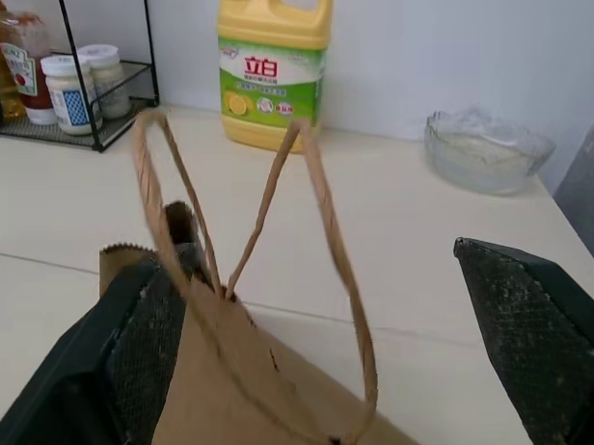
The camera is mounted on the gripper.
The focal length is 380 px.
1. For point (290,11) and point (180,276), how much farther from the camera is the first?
40 centimetres
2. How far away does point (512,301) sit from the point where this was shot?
8 centimetres
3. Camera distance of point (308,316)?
33 centimetres
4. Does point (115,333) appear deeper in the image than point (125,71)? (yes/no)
no
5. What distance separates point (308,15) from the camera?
48 centimetres
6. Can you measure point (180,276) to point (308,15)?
48 centimetres
